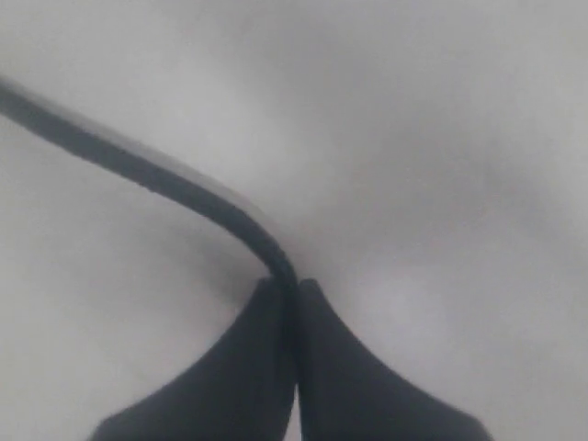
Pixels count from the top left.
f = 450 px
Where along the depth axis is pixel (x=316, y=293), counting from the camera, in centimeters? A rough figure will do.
The camera is 11 cm from pixel (x=316, y=293).
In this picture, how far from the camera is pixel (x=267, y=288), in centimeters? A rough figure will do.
It's roughly 11 cm from the lens.
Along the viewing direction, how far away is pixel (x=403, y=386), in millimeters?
Approximately 66 mm.
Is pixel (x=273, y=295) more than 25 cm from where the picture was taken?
no
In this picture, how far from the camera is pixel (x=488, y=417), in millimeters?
I'd estimate 144 mm.
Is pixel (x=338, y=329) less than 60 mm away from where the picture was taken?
no
